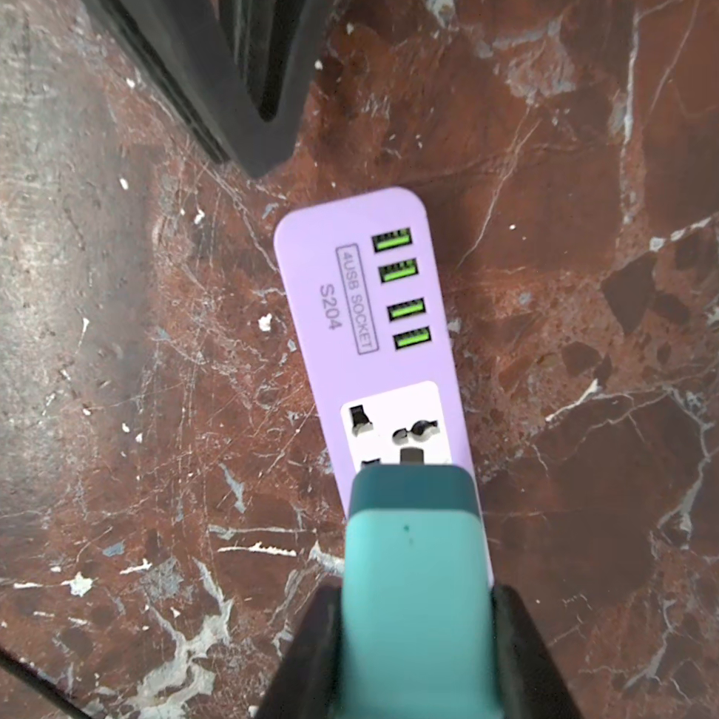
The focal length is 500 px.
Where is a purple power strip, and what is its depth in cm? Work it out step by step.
Location: (361, 357)
Edge pixels: (306, 364), (447, 330)
Span in the image = √((447 - 306)² + (364 - 330)²) = 145 px
Actual span ≈ 4.8 cm
Depth = focal length · actual span / span in the image = 500 · 4.8 / 145 = 16.6 cm
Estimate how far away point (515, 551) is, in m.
0.23
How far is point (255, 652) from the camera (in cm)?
22.2
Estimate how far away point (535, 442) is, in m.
0.22
